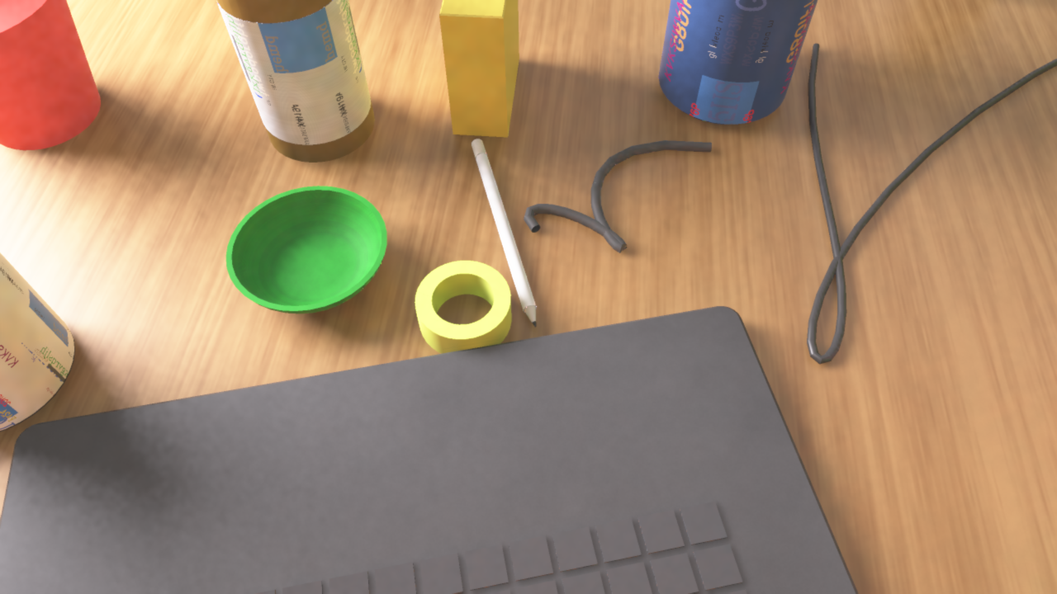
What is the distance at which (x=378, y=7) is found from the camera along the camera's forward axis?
0.57 metres

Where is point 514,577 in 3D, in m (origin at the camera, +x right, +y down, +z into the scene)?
(-0.006, 0.117, 0.323)

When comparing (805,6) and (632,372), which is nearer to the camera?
(632,372)

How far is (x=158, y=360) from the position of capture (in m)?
0.40

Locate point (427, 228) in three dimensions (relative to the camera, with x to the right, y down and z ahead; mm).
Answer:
(-58, -39, 446)

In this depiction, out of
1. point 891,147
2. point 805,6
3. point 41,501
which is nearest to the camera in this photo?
point 41,501

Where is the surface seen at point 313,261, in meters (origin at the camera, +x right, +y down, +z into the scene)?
(-0.119, -0.019, 0.428)

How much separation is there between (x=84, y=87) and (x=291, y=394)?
264 mm

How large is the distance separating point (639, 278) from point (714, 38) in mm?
145

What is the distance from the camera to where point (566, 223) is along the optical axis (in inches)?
17.64

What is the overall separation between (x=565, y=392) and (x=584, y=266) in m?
0.09

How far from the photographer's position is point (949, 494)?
355 mm

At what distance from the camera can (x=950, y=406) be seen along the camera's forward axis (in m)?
0.38

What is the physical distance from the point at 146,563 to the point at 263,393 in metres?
0.09

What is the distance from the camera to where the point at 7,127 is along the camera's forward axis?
1.523 feet

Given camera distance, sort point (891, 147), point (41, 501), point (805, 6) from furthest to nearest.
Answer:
point (891, 147)
point (805, 6)
point (41, 501)

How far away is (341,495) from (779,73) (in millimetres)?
341

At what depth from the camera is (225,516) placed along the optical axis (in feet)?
1.11

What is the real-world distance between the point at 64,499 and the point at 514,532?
200 mm

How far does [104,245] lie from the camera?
0.44 m

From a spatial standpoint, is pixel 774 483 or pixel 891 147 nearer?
pixel 774 483

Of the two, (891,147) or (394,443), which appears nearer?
(394,443)

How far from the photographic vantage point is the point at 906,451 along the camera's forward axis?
0.37 meters
